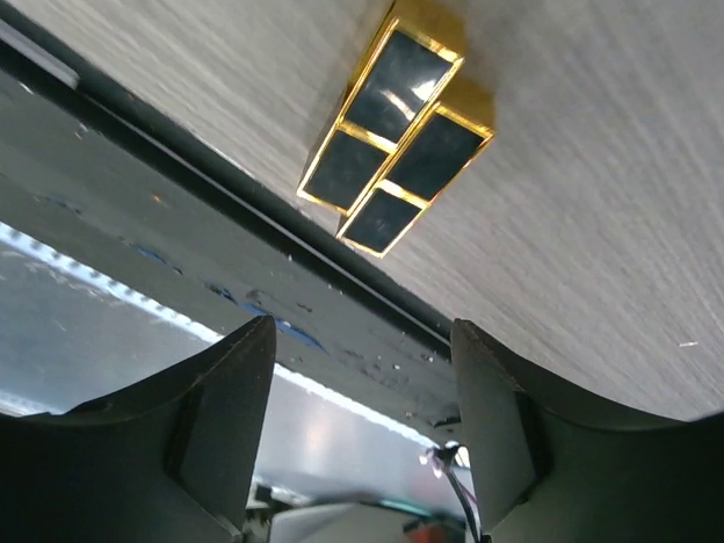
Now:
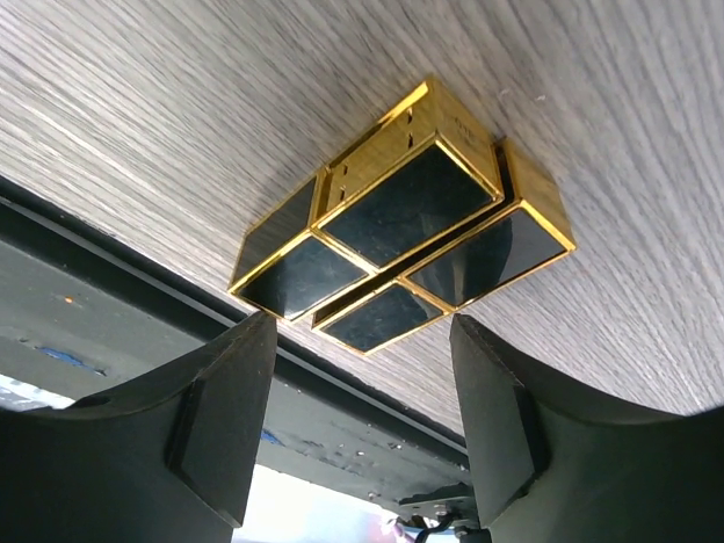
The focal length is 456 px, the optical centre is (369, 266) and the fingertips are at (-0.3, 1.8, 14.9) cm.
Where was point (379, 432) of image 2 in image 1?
[413, 341]
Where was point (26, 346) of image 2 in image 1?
[122, 243]
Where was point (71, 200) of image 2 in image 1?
[163, 100]
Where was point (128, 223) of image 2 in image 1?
[204, 119]
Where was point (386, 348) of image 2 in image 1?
[407, 244]
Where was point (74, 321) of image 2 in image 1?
[159, 220]
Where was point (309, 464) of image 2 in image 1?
[351, 378]
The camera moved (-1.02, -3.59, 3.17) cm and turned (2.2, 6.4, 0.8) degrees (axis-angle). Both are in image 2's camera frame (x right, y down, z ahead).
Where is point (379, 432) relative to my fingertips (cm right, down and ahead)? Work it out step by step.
Match in image 1: (413, 341)
Lens distortion: small
With the camera's turn undone = (413, 341) rotated by (-2.2, -6.4, -0.8) degrees = (363, 358)
Parallax in y = 358 - 432 = -74 px
Pixels from centre = 358 - 266 = 92 px
Depth = (focal length * move down - pixels from centre * move ahead) / parallax = (456 * (-3.59) - 92 * 3.17) / (-74) = (-1637.04 - 291.64) / (-74) = -1928.68 / (-74) = 26.1 cm
Right of the camera = (x - centre x) * depth / focal length = (379 - 369) * 26.1 / 456 = 0.6 cm
Down from the camera = (y - centre y) * depth / focal length = (432 - 266) * 26.1 / 456 = 9.5 cm
Offset = (right, down, depth) - fingertips = (0.6, 9.5, 26.1) - (-0.3, 1.8, 14.9) = (0.9, 7.7, 11.2) cm
Between the fingers? no
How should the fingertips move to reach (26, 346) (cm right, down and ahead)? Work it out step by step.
Match in image 1: (122, 243)
Lens distortion: small
With the camera's turn undone = (122, 243) rotated by (-2.2, -6.4, -0.8) degrees = (52, 264)
Parallax in y = 264 - 346 = -82 px
Pixels from centre = 264 - 266 = -2 px
Depth = (focal length * move down - pixels from centre * move ahead) / parallax = (456 * (-3.59) - (-2) * 3.17) / (-82) = (-1637.04 - (-6.34)) / (-82) = -1630.7 / (-82) = 19.9 cm
Right of the camera: about -15.2 cm
Down from the camera: about 3.5 cm
Offset = (right, down, depth) - fingertips = (-15.2, 3.5, 19.9) - (-0.3, 1.8, 14.9) = (-14.9, 1.7, 5.0) cm
Between the fingers? no
